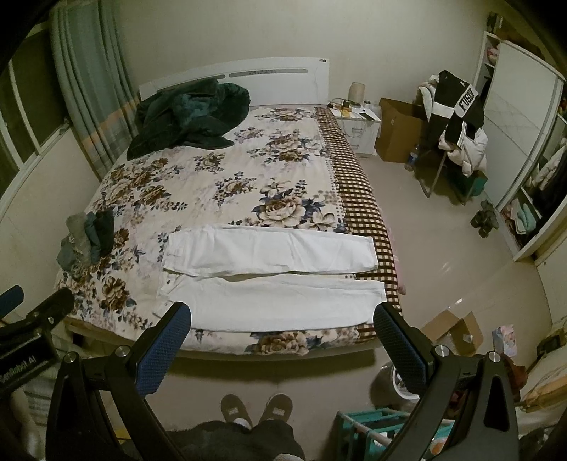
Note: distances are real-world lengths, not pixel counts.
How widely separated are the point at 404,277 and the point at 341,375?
0.76 metres

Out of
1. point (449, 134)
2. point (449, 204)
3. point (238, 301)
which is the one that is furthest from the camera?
point (449, 204)

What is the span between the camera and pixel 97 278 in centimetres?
73.7

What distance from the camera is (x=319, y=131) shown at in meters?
1.40

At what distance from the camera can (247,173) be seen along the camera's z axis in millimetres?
1097

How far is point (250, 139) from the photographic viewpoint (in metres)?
1.32

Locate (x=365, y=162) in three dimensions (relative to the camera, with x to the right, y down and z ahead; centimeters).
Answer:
(85.2, -80.2, 202.5)

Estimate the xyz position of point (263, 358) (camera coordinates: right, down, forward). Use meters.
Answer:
(-0.069, 0.422, 0.703)

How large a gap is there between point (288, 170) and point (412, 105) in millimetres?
1998

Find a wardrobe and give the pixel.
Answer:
(525, 142)

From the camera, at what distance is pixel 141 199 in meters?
1.01

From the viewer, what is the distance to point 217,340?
665 mm

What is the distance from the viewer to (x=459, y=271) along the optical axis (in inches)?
50.91

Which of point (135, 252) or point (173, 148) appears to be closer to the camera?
point (135, 252)

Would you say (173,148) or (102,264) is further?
(173,148)

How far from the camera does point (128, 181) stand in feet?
3.65

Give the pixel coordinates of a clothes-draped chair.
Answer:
(457, 131)

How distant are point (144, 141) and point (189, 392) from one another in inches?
65.27

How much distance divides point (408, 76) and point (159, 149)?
2469mm
